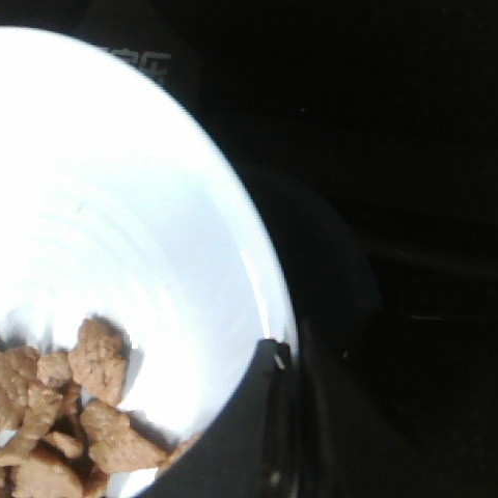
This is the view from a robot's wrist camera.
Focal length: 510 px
Query: What's the distance from my viewpoint to the meat at column 117, row 450?
(A) 71 mm
(B) 131 mm
(C) 21 mm
(D) 39 mm
Result: B
Query: width of the meat at column 117, row 450?
(A) 54 mm
(B) 110 mm
(C) 13 mm
(D) 26 mm
Result: C
Query: Could you tell me how long the meat at column 117, row 450 is in the real world?
(A) 83 mm
(B) 22 mm
(C) 34 mm
(D) 53 mm
Result: B
